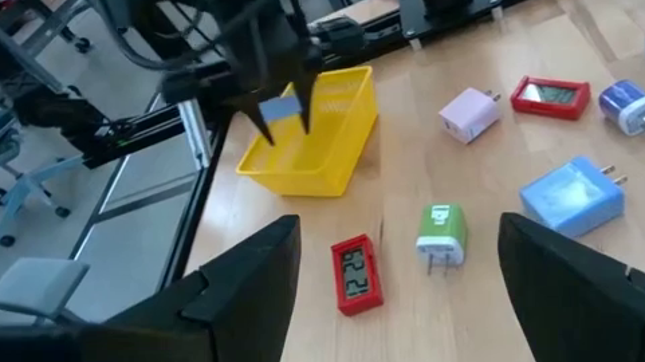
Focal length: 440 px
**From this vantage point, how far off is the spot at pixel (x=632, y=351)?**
It's 5.9 cm away.

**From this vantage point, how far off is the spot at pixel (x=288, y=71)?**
It's 33.4 cm away.

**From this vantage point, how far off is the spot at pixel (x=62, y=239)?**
It's 252.9 cm away.

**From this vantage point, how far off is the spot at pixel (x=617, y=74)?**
It's 37.5 cm away.

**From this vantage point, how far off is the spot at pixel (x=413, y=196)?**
It's 40.3 cm away.

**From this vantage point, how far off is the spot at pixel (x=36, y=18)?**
It's 393.6 cm away.

